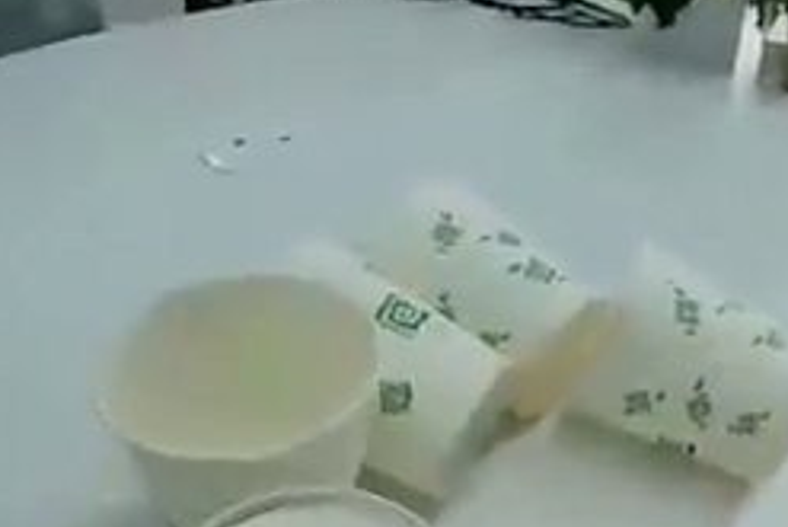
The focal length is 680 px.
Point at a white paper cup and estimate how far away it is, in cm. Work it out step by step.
Location: (237, 397)
Endpoints: (113, 429), (374, 356)
Span in the image = √((374 - 113)² + (429 - 356)²) = 271 px
Physical span ≈ 6.5 cm
Depth = focal length × physical span / span in the image = 680 × 6.5 / 271 = 16.3 cm
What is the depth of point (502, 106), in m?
0.556
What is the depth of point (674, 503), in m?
0.208
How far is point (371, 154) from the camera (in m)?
0.471
